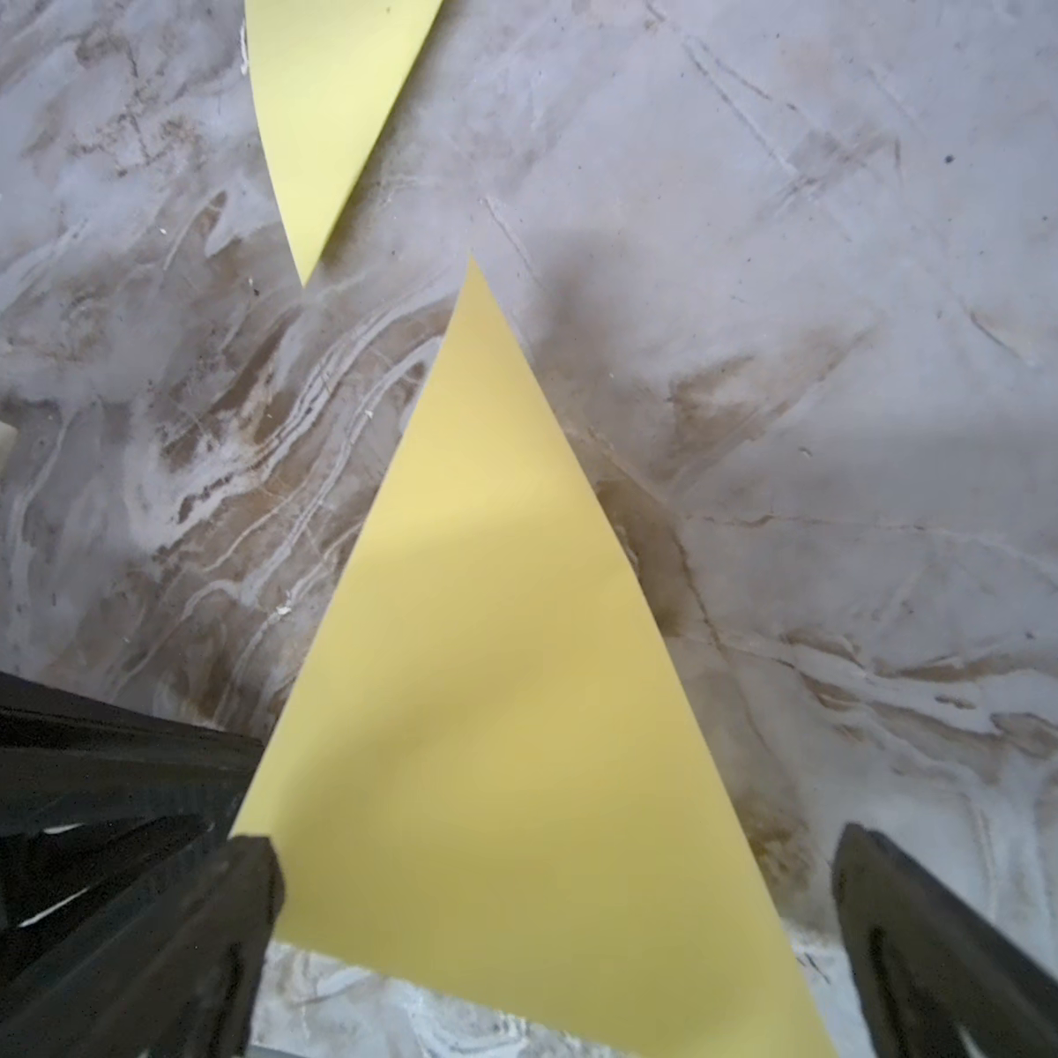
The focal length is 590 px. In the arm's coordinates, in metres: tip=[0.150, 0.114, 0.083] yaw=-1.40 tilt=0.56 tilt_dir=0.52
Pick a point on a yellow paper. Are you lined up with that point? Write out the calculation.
Yellow paper: at (333, 53)
Going straight down, the gripper lands at: (620, 733)
Error right in the picture ≈ -0.086 m
Error up in the picture ≈ 0.190 m
Picture right, in the arm's axes = (cos(yaw), sin(yaw)) = (cos(-1.40), sin(-1.40)) = (0.170, -0.985)
Picture up, in the arm's axes = (-sin(yaw), cos(yaw)) = (0.985, 0.170)
Move = error right * picture right + error up * picture up = -0.086 * (0.170, -0.985) + 0.190 * (0.985, 0.170) = (0.173, 0.117) m
Goal = tip + move = (0.150, 0.114) + (0.173, 0.117) = (0.323, 0.231) m
Distance to move = sqrt(0.173^2 + 0.117^2) = 0.209 m
Lined up (within 0.02 m)? 0.209 >= 0.02, so no
